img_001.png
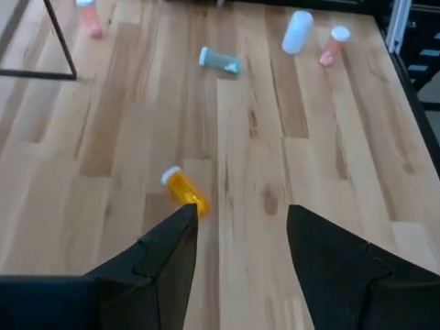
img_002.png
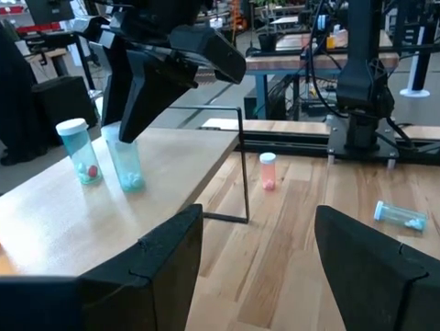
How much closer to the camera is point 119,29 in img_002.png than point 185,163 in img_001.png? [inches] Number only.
4.8
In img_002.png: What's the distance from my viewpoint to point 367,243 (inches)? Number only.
2.9
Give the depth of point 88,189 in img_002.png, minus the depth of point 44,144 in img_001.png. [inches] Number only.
-2.7
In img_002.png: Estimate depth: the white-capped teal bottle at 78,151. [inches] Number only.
11.6
